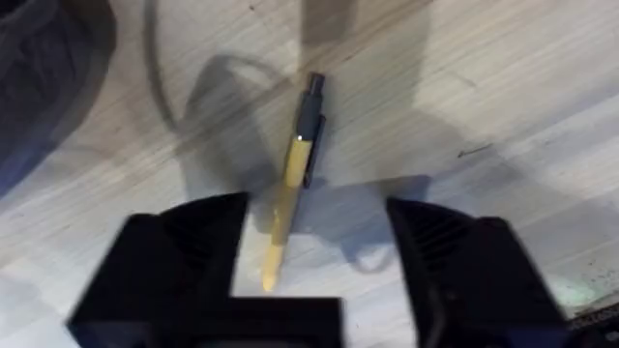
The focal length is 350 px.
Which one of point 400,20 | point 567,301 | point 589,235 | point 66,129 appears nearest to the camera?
point 400,20

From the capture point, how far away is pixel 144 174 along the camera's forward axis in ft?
0.668

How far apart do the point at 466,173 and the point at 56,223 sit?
0.823ft

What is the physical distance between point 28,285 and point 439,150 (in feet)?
0.953

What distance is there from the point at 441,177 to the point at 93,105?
19.2 centimetres

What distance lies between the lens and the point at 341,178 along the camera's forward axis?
20.2cm

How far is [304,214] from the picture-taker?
21.4 centimetres

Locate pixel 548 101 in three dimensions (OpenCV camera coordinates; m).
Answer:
(0.118, -0.034, 0.178)

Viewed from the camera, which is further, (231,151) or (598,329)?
(598,329)

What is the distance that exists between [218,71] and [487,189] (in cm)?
16.2

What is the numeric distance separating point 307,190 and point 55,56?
0.138 meters

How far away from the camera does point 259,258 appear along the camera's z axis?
0.763 ft

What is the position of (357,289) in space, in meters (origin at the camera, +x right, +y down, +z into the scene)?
(0.030, 0.083, 0.244)

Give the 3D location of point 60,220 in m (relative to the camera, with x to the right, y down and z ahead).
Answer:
(-0.158, 0.033, 0.221)

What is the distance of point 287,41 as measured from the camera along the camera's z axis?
167mm

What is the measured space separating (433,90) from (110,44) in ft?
0.521

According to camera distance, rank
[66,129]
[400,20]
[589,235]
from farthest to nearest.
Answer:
[589,235] > [66,129] > [400,20]

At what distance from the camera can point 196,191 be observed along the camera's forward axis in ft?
0.684

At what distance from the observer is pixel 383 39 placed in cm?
16.5

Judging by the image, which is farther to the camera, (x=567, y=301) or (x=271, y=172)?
(x=567, y=301)

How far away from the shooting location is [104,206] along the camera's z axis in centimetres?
21.5

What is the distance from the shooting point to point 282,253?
22.3 cm

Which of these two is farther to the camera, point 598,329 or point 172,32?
point 598,329
